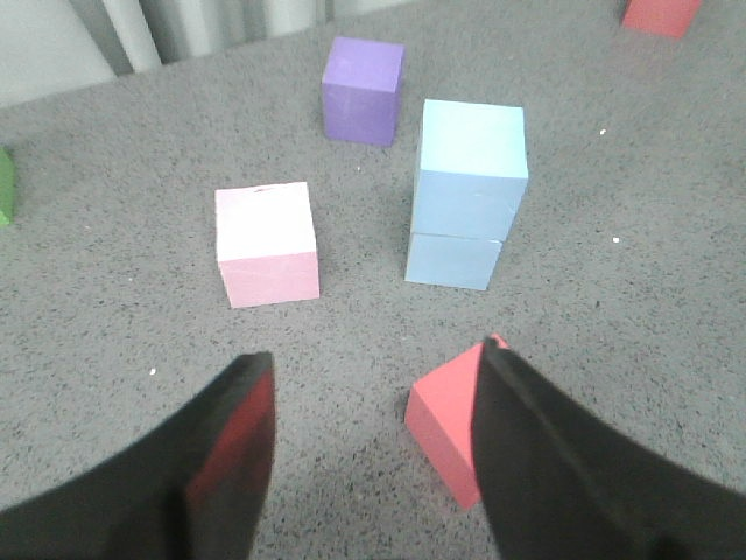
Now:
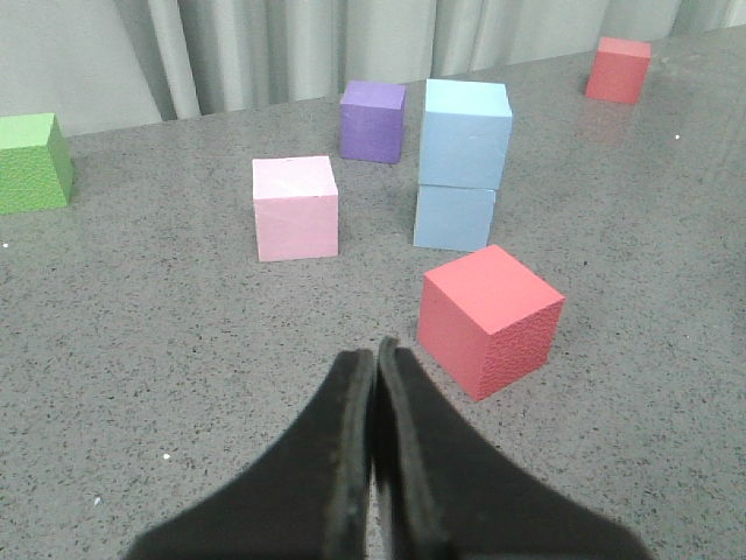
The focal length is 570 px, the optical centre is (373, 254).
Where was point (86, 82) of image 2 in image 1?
[14, 45]
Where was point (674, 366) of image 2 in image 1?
[680, 457]
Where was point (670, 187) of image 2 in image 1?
[707, 181]
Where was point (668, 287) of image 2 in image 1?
[686, 341]
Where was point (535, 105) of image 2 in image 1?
[560, 43]
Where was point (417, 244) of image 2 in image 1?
[410, 279]
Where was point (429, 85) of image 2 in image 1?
[428, 113]
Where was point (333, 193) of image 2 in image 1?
[311, 249]
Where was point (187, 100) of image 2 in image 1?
[140, 50]
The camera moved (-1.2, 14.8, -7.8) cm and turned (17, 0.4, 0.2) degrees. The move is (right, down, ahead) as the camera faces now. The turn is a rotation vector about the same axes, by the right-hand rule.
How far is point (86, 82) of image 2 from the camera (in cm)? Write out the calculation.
Match in image 1: (14, 45)
Lens distortion: small
Without the rotation = (14, 45) rotated by (-17, -0.4, -0.2) degrees = (30, 223)
Shift in y = 223 − 82 = 141 px
Pixels from centre = 223 − 254 = -31 px
Depth = (focal length × move down − pixels from centre × move ahead) / shift = (570 × 14.8 − (-31) × (-7.8)) / 141 = (8436 − 241.8) / 141 = 8194.2 / 141 = 58.1 cm
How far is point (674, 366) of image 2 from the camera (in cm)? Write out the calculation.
Match in image 1: (680, 457)
Lens distortion: small
Without the rotation = (680, 457) rotated by (-17, -0.4, -0.2) degrees = (728, 675)
Shift in y = 675 − 366 = 309 px
Pixels from centre = 675 − 254 = 421 px
Depth = (focal length × move down − pixels from centre × move ahead) / shift = (570 × 14.8 − 421 × (-7.8)) / 309 = (8436 − (-3283.8)) / 309 = 11719.8 / 309 = 37.9 cm
